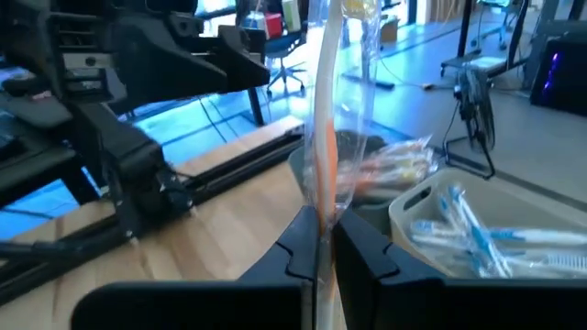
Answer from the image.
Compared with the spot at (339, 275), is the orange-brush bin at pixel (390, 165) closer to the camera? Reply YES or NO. NO
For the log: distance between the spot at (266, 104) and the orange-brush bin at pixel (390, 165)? around 2.89 meters
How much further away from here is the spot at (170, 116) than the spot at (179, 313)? around 3.29 meters
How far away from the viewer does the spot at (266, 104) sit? around 3.22 meters
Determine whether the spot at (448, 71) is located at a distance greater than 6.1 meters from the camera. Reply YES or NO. NO
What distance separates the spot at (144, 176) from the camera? around 0.49 meters
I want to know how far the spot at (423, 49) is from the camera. around 3.95 meters
